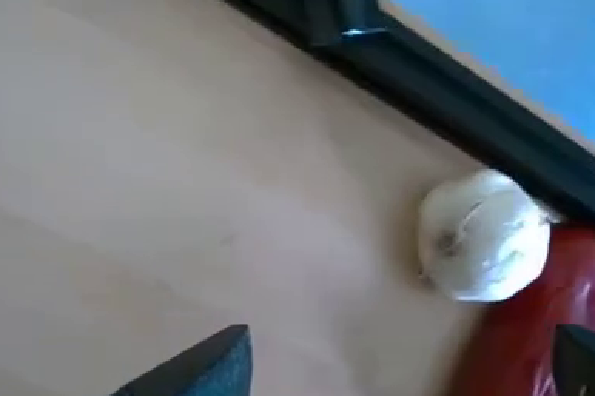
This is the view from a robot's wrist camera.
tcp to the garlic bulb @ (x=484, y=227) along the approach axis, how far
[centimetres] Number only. 6.5
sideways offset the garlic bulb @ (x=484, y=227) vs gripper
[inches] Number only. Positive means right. 1.3
